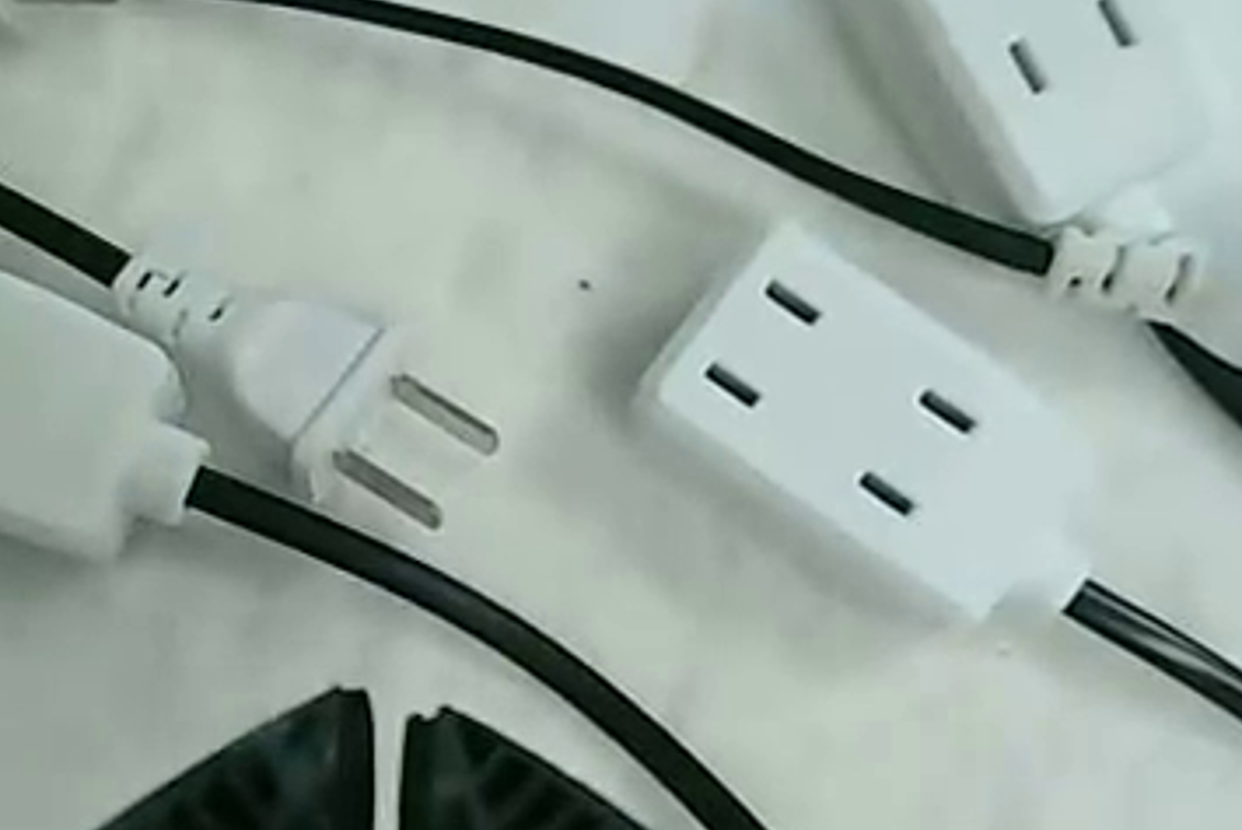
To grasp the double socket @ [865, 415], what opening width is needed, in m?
That'd be about 0.030 meters.
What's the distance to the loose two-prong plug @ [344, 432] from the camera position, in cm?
Somewhere near 20.4 centimeters.
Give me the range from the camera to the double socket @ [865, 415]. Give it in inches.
7.4 inches.
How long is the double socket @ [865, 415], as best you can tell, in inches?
2.3 inches.
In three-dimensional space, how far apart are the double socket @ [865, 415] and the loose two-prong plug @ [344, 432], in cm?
I'd say 6.5 centimeters.
